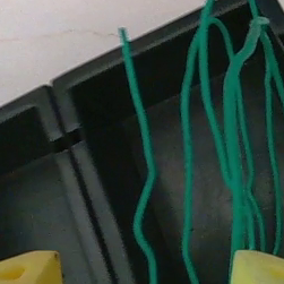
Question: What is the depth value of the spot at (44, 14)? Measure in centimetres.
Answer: approximately 33.1 centimetres

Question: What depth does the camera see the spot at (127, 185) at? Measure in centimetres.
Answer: approximately 25.3 centimetres

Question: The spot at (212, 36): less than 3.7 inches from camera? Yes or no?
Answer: no

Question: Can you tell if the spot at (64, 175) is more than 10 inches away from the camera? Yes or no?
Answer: no

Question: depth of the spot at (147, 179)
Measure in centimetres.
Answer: approximately 28.2 centimetres

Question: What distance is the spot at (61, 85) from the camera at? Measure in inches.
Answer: approximately 8.9 inches

